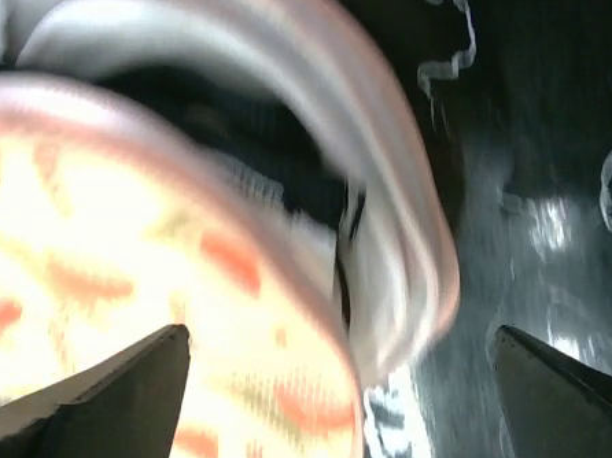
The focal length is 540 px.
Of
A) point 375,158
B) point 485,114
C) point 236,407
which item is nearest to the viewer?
point 375,158

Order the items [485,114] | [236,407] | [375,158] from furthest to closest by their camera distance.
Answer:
[236,407], [485,114], [375,158]

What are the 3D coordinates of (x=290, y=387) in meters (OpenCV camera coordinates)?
(-0.005, 0.049, 0.165)

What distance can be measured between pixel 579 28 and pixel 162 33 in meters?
0.104

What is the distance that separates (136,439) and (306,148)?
79 millimetres

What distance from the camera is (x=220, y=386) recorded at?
0.175 metres

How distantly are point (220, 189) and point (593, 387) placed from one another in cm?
9.7

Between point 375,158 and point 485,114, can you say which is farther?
point 485,114

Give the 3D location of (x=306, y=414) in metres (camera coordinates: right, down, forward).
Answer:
(0.000, 0.059, 0.168)

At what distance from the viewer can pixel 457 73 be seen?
0.493 feet

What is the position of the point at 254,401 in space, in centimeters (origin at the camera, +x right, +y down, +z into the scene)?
(-1.7, 5.6, 17.2)

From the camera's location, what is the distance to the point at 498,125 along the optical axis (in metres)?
0.154

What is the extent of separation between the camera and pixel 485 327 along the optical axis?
19.3cm

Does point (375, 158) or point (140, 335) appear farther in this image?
point (140, 335)

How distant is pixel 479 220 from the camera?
0.171 meters

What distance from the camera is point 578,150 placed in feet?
0.488

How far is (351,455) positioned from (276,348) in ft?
0.153

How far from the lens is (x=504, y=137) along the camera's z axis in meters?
0.155

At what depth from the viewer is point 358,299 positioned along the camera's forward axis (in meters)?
0.154

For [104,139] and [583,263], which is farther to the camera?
[583,263]

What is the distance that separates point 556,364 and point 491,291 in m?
0.078

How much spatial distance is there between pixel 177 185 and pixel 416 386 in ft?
0.450

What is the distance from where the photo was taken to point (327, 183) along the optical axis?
13.7 cm
